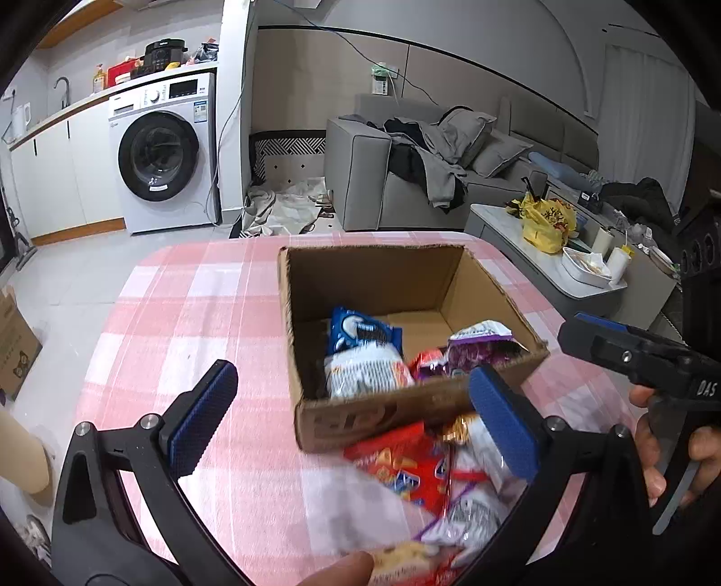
distance from camera to the spot at (191, 380)?
Options: 0.183 metres | 0.294 metres
0.294 metres
Can you tell if the spot at (540, 86) is more than 4.5 metres away from the camera?
Options: Yes | No
No
Roughly how far is the spot at (547, 256) from the spot at (540, 86) in the actual scene?
Options: 2.779 metres | 5.873 metres | 26.233 metres | 12.413 metres
2.779 metres
From where the camera stands, is the spot at (258, 94) or the spot at (547, 256) closer?
Options: the spot at (258, 94) | the spot at (547, 256)
the spot at (547, 256)
I'm trying to figure out if the spot at (121, 348) or the spot at (269, 480) is closer to the camera. Which?
Options: the spot at (269, 480) | the spot at (121, 348)
the spot at (269, 480)
Range to the spot at (158, 411)?
Options: 0.149 metres | 0.247 metres
0.247 metres
